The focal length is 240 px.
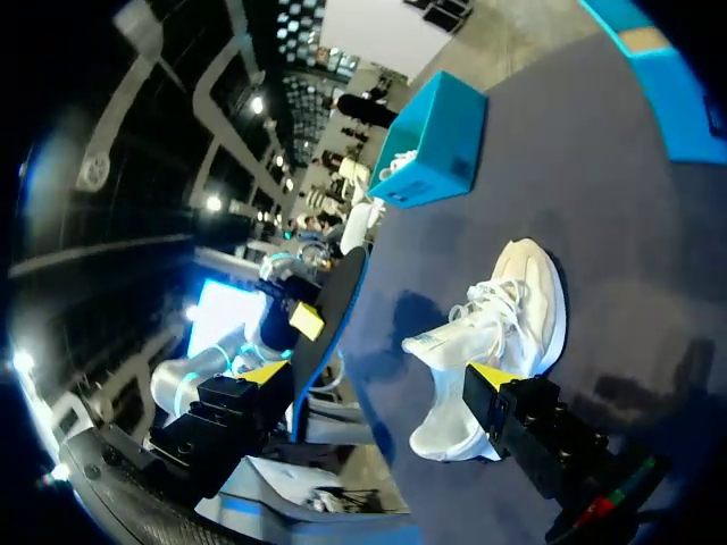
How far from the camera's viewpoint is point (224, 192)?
5.913 meters

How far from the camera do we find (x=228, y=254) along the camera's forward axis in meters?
5.965

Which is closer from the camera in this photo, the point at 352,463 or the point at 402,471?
the point at 402,471

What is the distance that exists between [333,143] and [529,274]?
729.3 centimetres

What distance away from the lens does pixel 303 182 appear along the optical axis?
6.561 meters

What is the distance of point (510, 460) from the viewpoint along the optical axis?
0.202 meters

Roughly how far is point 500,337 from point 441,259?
12.67 inches

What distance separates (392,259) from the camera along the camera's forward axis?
781 mm

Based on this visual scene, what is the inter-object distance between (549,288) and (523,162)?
24.7 cm

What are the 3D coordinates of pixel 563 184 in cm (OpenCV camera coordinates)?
(25.8, -13.2, 24.1)

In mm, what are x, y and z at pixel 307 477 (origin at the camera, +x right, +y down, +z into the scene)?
(-881, 2427, 2073)

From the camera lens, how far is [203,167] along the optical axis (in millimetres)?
4712

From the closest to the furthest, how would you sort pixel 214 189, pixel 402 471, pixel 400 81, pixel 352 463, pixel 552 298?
1. pixel 552 298
2. pixel 402 471
3. pixel 352 463
4. pixel 400 81
5. pixel 214 189

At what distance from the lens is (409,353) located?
521 mm

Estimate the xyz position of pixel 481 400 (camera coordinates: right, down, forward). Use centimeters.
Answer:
(4.2, 5.0, 8.4)

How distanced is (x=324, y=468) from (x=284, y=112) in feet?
29.668

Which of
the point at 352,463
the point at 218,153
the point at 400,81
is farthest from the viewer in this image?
the point at 218,153

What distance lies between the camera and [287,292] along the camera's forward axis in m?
0.302

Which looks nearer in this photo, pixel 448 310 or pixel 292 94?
pixel 448 310

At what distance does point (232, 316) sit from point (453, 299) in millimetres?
1886

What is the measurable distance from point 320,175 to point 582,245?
7394 millimetres

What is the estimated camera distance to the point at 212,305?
163.8 cm

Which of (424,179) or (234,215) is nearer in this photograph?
(424,179)
